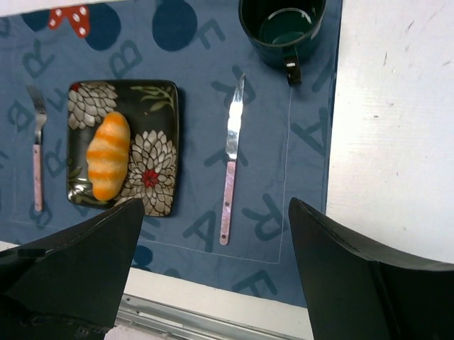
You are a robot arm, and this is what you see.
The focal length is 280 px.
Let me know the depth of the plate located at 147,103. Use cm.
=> About 40.3 centimeters from the camera.
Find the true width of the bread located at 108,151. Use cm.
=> About 5.8 centimeters, judging by the image.
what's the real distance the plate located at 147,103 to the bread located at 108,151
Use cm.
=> Looks like 9.0 centimeters.
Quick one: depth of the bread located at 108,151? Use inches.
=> Depth: 15.5 inches.
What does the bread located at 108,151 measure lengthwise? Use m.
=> About 0.131 meters.
